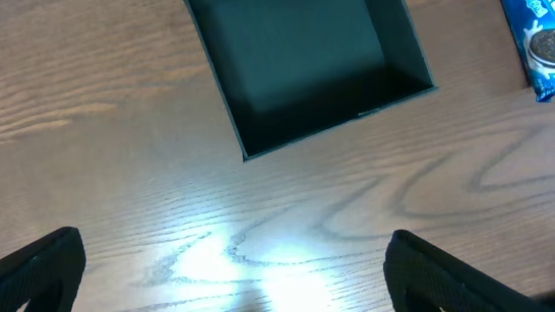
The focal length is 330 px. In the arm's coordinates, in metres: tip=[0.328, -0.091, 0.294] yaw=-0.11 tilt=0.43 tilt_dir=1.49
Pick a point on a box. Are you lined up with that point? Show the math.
Box: pixel (298, 10)
Spot straight below the gripper: (235, 150)
Offset right in the picture ≈ 0.074 m
Offset up in the picture ≈ 0.166 m
Picture right, in the arm's axes = (cos(yaw), sin(yaw)) = (cos(-0.11), sin(-0.11)) = (0.994, -0.110)
Picture up, in the arm's axes = (-sin(yaw), cos(yaw)) = (0.110, 0.994)
Move = offset right × picture right + offset up × picture up = 0.074 × (0.994, -0.110) + 0.166 × (0.110, 0.994) = (0.092, 0.157) m
New position = tip + move = (0.328, -0.091) + (0.092, 0.157) = (0.420, 0.066) m
Length of the move = √(0.092² + 0.157²) = 0.182 m
Lined up (within 0.02 m)? 0.182 ≥ 0.02, so no
